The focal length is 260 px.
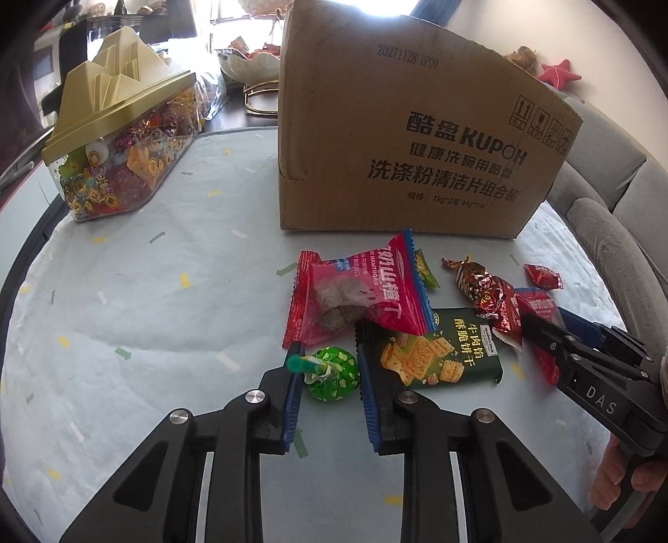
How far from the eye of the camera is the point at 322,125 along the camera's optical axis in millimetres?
113

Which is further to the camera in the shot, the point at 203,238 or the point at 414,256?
the point at 203,238

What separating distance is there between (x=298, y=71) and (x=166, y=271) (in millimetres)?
143

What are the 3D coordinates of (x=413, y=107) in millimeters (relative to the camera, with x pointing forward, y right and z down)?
(107, 43, -93)

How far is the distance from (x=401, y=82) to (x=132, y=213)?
9.27 inches

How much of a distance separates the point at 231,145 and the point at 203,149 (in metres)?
0.035

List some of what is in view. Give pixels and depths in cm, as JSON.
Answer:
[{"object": "tablecloth", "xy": [146, 313], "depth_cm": 12.6}, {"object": "green-wrapped lollipop", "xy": [332, 374], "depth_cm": 10.3}, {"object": "green cracker packet", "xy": [430, 354], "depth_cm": 12.3}]

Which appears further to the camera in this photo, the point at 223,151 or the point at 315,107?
the point at 223,151

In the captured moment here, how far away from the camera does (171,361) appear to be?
0.370 feet

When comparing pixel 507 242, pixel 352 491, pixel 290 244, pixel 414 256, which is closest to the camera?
pixel 352 491

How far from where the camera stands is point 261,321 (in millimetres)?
135

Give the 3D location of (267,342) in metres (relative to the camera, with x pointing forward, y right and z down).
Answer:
(0.128, -0.033, 0.030)

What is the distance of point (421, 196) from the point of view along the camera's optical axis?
0.159 meters

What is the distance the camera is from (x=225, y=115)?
0.360 metres

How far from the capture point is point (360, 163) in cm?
13.5

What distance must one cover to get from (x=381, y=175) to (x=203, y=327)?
13.5cm

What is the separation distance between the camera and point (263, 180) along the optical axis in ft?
0.716

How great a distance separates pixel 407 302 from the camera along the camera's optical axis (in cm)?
11.0
